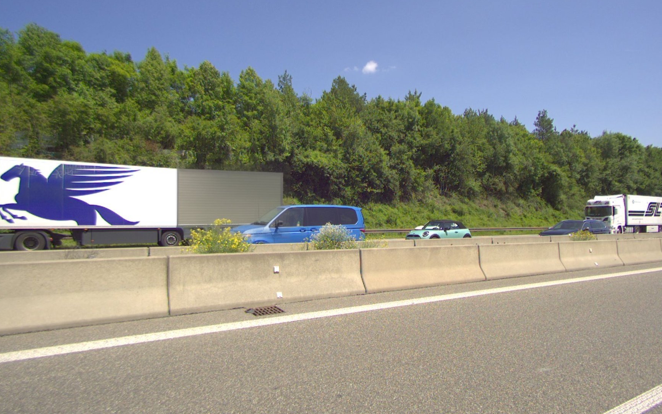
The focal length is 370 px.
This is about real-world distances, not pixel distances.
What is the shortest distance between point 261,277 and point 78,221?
14.9 m

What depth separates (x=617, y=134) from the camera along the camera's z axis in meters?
78.6

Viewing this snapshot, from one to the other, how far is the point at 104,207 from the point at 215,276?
14768 mm

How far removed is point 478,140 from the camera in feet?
183

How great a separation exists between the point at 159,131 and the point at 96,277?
104 feet

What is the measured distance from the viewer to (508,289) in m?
7.62

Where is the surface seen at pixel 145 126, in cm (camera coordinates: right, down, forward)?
(-1650, -689, 3321)

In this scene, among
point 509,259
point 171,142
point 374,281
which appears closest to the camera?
point 374,281

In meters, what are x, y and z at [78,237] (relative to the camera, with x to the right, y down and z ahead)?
(-11.89, 1.36, 17.45)

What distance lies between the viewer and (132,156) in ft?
98.4

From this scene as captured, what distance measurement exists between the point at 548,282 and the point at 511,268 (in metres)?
1.12

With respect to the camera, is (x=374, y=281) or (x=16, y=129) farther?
(x=16, y=129)

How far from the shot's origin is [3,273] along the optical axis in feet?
14.9

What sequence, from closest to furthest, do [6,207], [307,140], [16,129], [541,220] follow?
1. [6,207]
2. [16,129]
3. [307,140]
4. [541,220]

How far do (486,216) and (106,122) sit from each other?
43.3 metres

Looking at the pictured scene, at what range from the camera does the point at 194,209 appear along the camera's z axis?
19706 mm

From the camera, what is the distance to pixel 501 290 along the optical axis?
747 centimetres

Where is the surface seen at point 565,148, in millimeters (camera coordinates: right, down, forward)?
(41688, -9921, 67391)

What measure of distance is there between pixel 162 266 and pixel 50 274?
4.42 ft

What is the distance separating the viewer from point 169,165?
3186 cm

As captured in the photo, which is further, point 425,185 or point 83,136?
point 425,185

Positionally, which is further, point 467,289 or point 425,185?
point 425,185

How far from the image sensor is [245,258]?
611 cm
